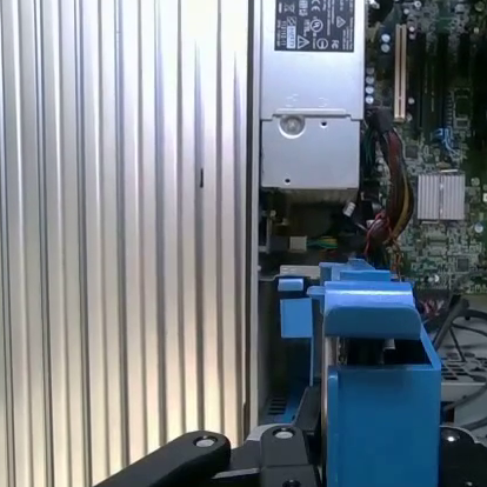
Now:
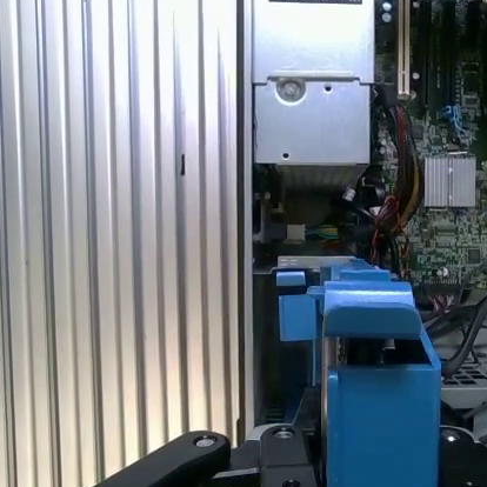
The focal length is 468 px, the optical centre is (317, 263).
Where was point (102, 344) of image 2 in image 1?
[129, 337]
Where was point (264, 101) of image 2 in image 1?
[269, 135]
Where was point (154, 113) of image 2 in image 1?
[177, 132]
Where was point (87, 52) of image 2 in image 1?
[119, 78]
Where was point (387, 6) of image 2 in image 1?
[386, 37]
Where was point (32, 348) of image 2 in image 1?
[67, 340]
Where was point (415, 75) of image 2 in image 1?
[411, 100]
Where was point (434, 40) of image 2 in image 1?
[429, 68]
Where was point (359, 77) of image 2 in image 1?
[350, 114]
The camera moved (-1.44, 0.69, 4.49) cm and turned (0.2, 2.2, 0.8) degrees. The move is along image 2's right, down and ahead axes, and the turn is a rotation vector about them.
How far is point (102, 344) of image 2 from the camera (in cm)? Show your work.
Same point in image 1: (129, 337)
Lens distortion: small
Without the rotation = (129, 337) rotated by (-0.2, -2.2, -0.8) degrees = (109, 343)
Shift in x = 109 - 102 = 7 px, too small to triangulate
Depth by eye ~ 41.6 cm
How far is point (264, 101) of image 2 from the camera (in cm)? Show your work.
Same point in image 1: (269, 135)
Lens distortion: small
Without the rotation = (269, 135) rotated by (-0.2, -2.2, -0.8) degrees = (249, 137)
Shift in y = 137 - 101 = 36 px
Pixels from centre = 137 - 263 = -126 px
Depth = (focal length * move down - pixels from centre * move ahead) / shift = (468 * 0.69 - (-126) * 4.49) / 36 = (322.92 - (-565.74)) / 36 = 888.66 / 36 = 24.7 cm
